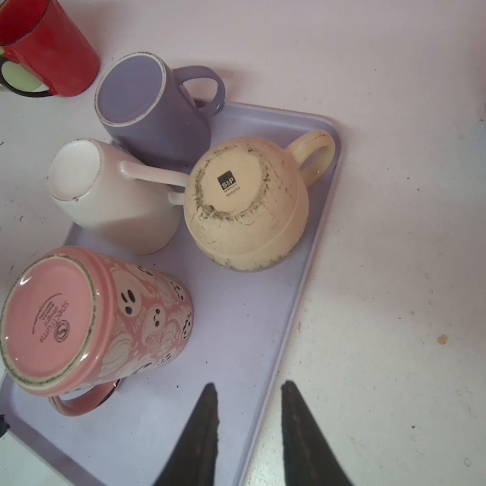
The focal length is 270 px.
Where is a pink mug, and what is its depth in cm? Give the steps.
Position in the image: (96, 316)
Endpoints: (47, 253), (125, 376)
Size in pixels = sqrt((125 - 47)^2 + (376 - 253)^2) = 146 px
True size: about 9.4 cm
Distance = focal length * true size / size in pixels = 270 * 9.4 / 146 = 17.4 cm
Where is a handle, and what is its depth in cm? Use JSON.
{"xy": [186, 73], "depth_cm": 25.3}
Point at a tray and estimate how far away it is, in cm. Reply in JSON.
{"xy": [113, 446], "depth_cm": 25.3}
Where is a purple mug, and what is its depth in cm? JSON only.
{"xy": [151, 117], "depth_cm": 22.9}
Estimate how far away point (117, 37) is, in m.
0.404
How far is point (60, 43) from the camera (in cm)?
33.6
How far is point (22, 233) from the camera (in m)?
0.353
